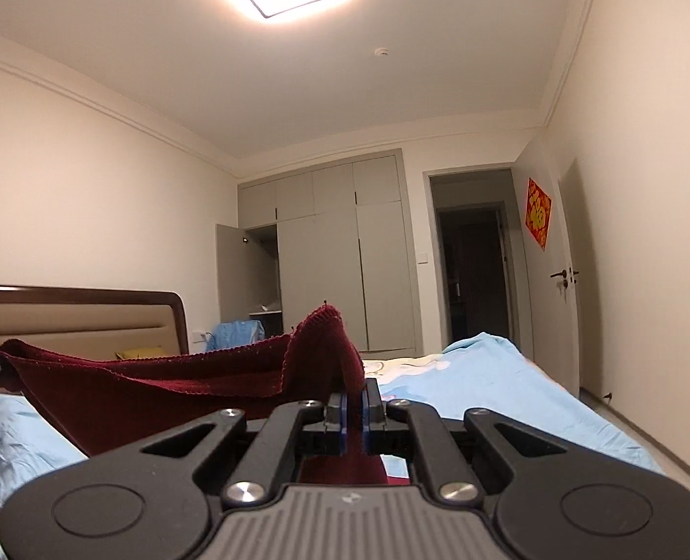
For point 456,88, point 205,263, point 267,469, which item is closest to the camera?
point 267,469

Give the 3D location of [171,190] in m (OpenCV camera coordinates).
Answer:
(-1.468, -0.776, 2.757)

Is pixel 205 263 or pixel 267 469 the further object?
pixel 205 263

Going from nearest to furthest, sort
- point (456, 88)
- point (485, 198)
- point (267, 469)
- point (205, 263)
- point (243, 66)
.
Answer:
point (267, 469)
point (243, 66)
point (456, 88)
point (205, 263)
point (485, 198)

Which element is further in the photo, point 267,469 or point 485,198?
point 485,198

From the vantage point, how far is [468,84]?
2.553 metres

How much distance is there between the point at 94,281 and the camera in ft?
6.449

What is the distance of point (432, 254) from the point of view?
10.036ft

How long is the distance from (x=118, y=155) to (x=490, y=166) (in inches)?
121.26

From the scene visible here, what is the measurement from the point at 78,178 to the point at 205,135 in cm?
147.9

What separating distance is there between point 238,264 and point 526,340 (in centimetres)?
316.1

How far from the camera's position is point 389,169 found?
3228 millimetres

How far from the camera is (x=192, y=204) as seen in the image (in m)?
3.014

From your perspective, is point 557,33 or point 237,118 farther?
point 237,118

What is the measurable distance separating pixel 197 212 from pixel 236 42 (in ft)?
5.239

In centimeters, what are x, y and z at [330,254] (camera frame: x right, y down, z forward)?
(-13.2, -23.3, 331.3)

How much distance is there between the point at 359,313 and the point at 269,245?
151.4 cm

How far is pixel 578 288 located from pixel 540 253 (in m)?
0.488

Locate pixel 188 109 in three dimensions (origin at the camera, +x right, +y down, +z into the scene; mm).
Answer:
(-1326, -1452, 2617)

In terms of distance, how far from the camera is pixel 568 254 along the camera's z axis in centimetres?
199.4

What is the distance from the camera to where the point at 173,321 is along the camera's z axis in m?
2.380

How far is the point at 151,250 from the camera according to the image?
2.498m

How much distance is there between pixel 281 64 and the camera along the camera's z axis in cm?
226.3
